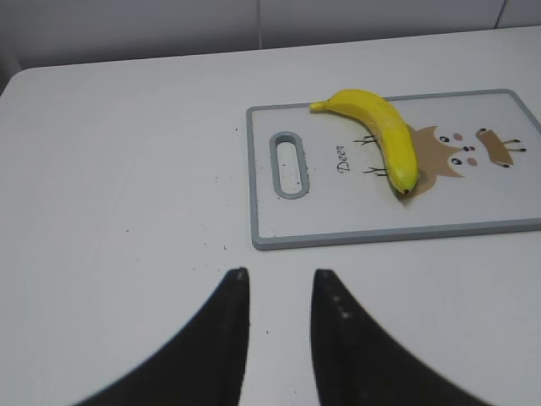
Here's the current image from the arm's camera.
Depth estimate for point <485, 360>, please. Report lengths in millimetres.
Looks like 334 mm.
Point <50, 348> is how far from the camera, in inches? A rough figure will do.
The camera is 14 in from point <50, 348>.
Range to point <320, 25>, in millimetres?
Point <320, 25> sits about 674 mm away.
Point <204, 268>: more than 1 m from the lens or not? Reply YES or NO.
NO
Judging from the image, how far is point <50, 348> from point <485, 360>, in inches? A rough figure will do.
14 in or so.
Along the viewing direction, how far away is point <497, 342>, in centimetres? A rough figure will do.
About 34 cm from the camera.
